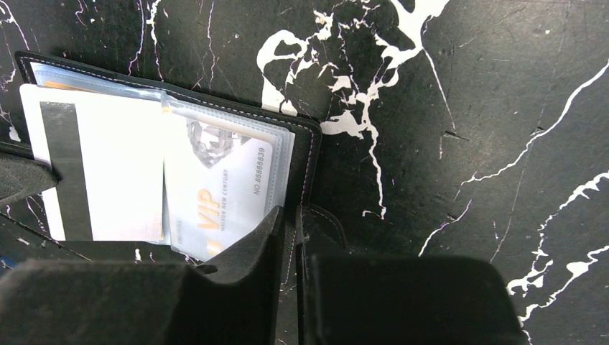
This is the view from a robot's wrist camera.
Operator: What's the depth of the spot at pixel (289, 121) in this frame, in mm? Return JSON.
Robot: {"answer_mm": 132}
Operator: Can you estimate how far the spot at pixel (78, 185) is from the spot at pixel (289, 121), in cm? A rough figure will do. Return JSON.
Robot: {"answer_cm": 11}
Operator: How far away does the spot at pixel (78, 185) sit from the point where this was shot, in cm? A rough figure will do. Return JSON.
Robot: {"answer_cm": 15}
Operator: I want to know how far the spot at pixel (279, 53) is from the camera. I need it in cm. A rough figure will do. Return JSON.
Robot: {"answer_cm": 12}
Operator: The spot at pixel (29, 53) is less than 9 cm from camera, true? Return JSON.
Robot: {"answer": false}
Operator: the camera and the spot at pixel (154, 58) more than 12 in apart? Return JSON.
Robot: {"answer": false}
